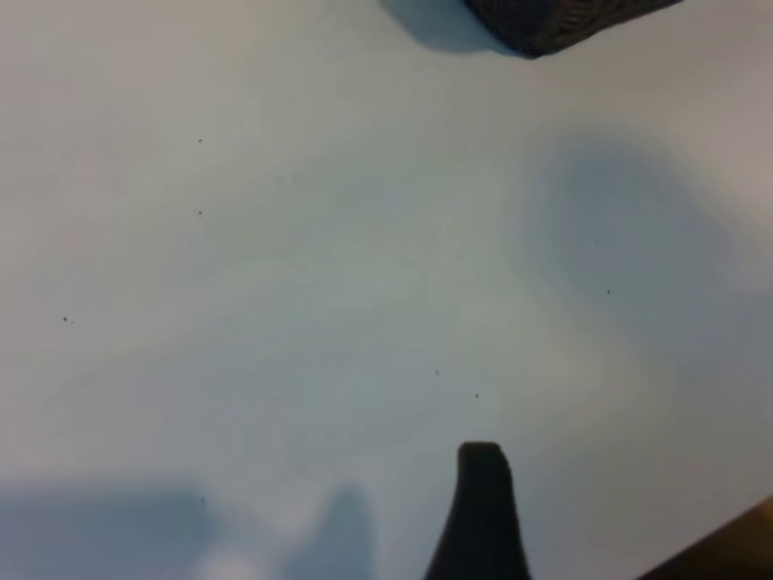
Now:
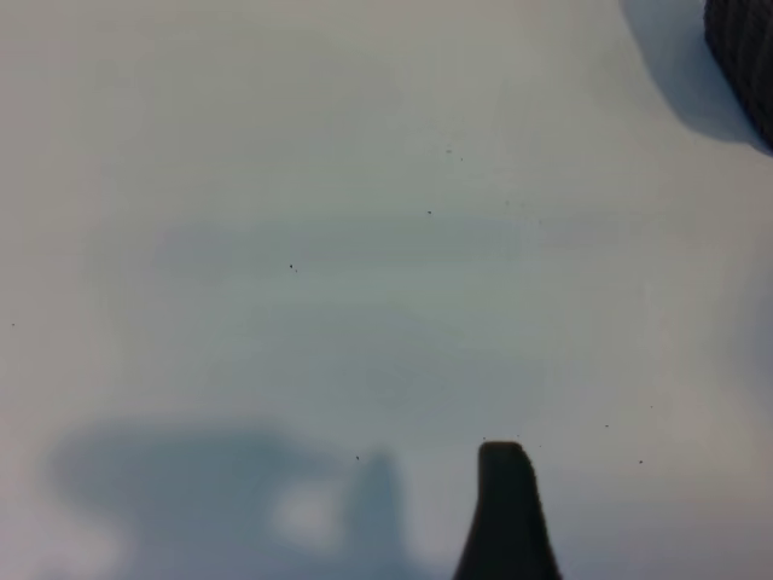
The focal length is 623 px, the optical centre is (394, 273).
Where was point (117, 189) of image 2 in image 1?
out of view
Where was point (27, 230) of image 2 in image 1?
out of view
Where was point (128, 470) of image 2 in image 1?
out of view
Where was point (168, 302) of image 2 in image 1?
out of view
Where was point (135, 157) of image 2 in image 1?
out of view
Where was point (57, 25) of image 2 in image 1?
out of view
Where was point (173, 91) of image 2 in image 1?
out of view
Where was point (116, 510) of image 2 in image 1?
out of view
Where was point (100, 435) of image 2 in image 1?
out of view
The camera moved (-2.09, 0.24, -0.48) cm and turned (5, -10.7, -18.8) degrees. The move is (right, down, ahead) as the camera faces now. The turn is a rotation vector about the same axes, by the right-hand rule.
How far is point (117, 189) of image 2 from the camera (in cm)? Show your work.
In image 1: out of view, so can't triangulate
Estimated depth ≈ 29.6 cm
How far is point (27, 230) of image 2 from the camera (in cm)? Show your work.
In image 1: out of view, so can't triangulate
Estimated depth ≈ 28.4 cm
